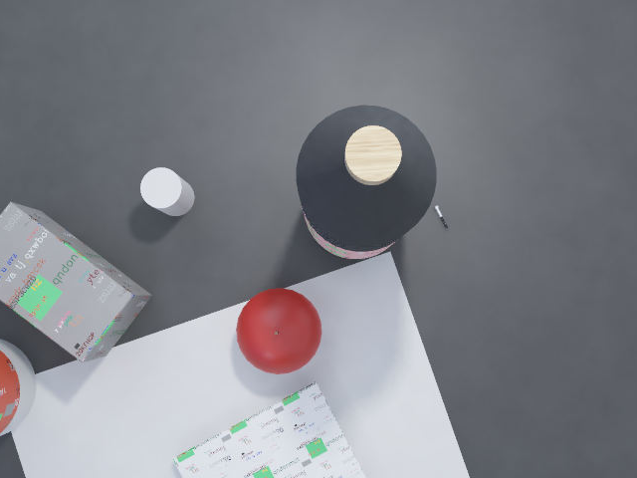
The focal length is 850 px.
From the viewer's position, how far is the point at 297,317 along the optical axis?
69.3 centimetres

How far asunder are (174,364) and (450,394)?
24.5cm

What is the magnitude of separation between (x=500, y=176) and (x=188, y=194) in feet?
0.910

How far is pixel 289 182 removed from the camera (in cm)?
76.4

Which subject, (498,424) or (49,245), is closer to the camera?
(49,245)

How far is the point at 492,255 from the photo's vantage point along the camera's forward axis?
0.758 m

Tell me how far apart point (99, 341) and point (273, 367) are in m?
0.141

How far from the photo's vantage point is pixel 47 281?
2.243ft

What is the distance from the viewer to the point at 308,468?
2.400ft

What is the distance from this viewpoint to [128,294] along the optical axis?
0.682 m

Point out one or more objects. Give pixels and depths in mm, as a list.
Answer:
- box [55,282]: 684 mm
- bottle [364,180]: 453 mm
- cylinder [167,191]: 696 mm

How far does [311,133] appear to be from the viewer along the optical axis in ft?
1.736

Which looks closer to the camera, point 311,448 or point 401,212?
point 401,212

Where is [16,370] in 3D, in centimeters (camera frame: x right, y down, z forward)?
(-25.2, 11.0, 71.6)

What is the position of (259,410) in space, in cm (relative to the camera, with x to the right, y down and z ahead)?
(-5.2, 15.1, 75.0)

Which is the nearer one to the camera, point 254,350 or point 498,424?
point 254,350

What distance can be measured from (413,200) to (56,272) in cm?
32.3

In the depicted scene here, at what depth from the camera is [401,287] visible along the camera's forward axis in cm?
75.6
